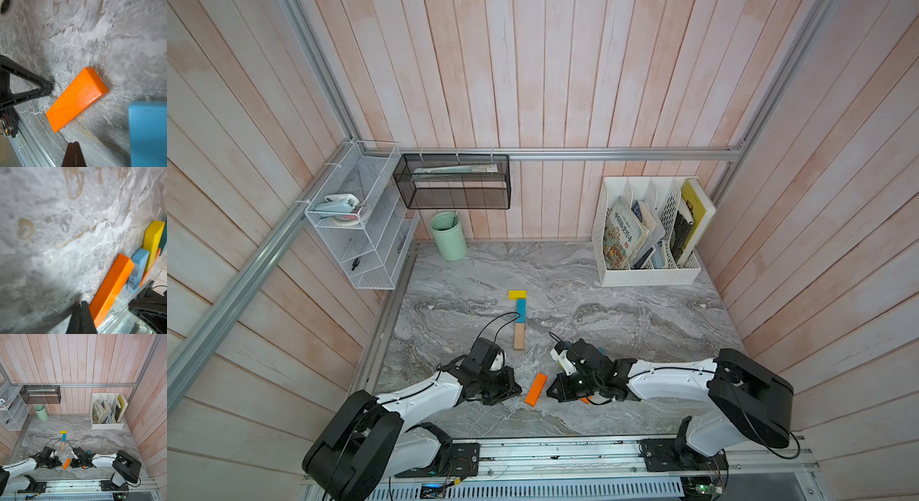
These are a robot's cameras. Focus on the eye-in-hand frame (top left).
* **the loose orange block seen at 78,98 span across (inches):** 1.1
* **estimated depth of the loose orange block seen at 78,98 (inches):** 4.0
